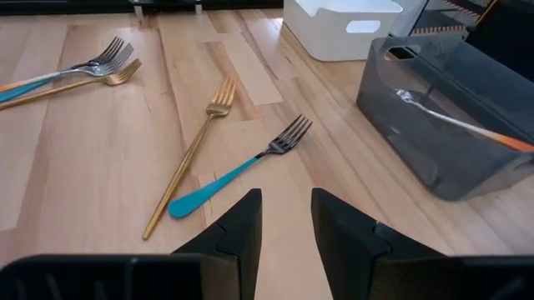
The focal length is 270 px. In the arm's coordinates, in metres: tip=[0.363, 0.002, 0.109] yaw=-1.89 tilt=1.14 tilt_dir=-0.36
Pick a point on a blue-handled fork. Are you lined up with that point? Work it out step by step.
Blue-handled fork: at (182, 207)
Going straight down, the gripper lands at: (263, 294)
Error right in the image: about -0.073 m
Error up in the image: about 0.067 m
Image right, in the arm's axes = (cos(yaw), sin(yaw)) = (cos(-1.89), sin(-1.89)) = (-0.314, -0.949)
Image up, in the arm's axes = (-sin(yaw), cos(yaw)) = (0.949, -0.314)
Move = error right * image right + error up * image up = -0.073 * (-0.314, -0.949) + 0.067 * (0.949, -0.314) = (0.087, 0.048) m
Goal = tip + move = (0.363, 0.002) + (0.087, 0.048) = (0.450, 0.050) m
Length of the move = sqrt(0.087^2 + 0.048^2) = 0.099 m
Lined up (within 0.02 m)? 0.099 >= 0.02, so no
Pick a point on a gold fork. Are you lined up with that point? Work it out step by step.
Gold fork: at (218, 109)
Going straight down, the gripper lands at: (263, 294)
Error right in the image: about -0.057 m
Error up in the image: about 0.199 m
Image right, in the arm's axes = (cos(yaw), sin(yaw)) = (cos(-1.89), sin(-1.89)) = (-0.314, -0.949)
Image up, in the arm's axes = (-sin(yaw), cos(yaw)) = (0.949, -0.314)
Move = error right * image right + error up * image up = -0.057 * (-0.314, -0.949) + 0.199 * (0.949, -0.314) = (0.207, -0.008) m
Goal = tip + move = (0.363, 0.002) + (0.207, -0.008) = (0.570, -0.006) m
Length of the move = sqrt(0.207^2 + (-0.008)^2) = 0.207 m
Lined up (within 0.02 m)? 0.207 >= 0.02, so no
